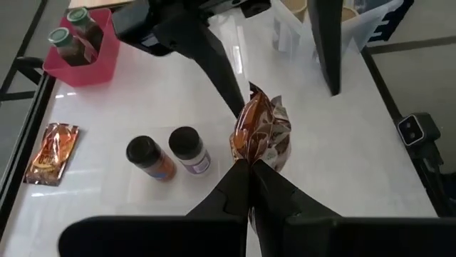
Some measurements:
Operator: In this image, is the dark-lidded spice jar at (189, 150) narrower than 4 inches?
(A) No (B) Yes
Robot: B
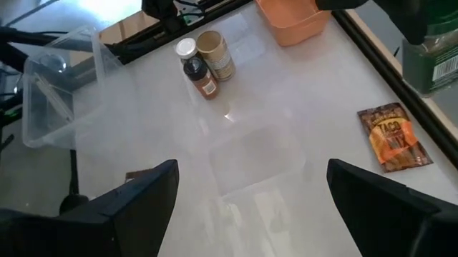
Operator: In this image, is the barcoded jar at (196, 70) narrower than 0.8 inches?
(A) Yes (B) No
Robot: B
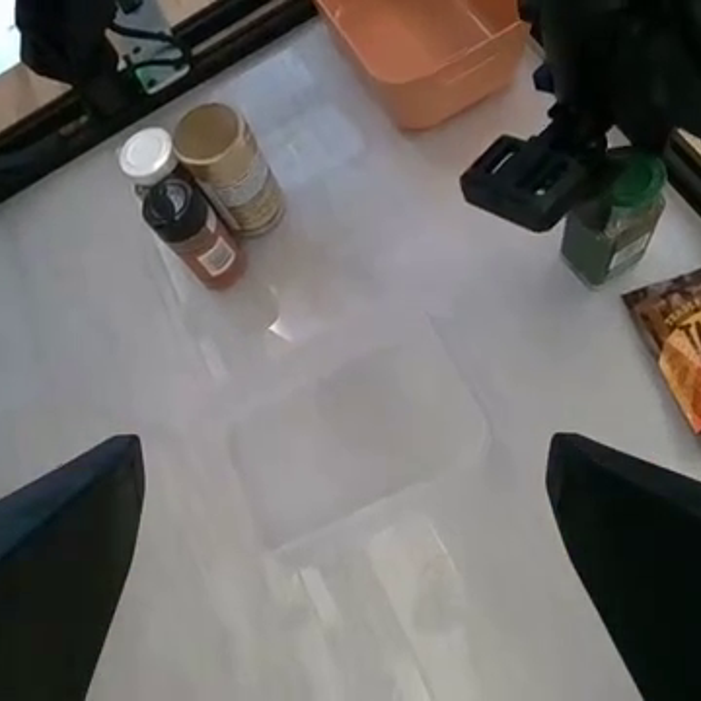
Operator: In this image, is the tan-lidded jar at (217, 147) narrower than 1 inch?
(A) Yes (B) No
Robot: B
